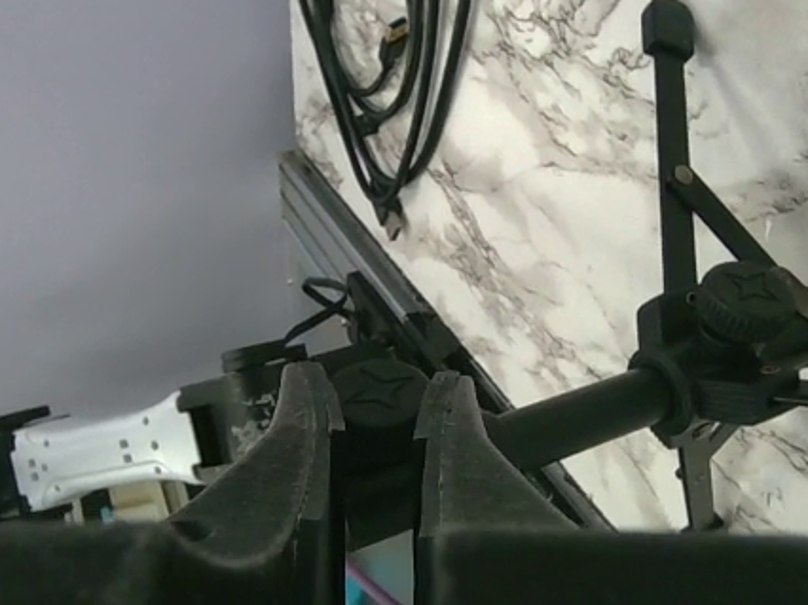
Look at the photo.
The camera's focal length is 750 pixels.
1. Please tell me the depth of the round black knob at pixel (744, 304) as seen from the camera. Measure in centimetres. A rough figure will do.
18 centimetres.
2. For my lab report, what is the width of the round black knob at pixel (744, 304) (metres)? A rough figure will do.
0.02 metres.
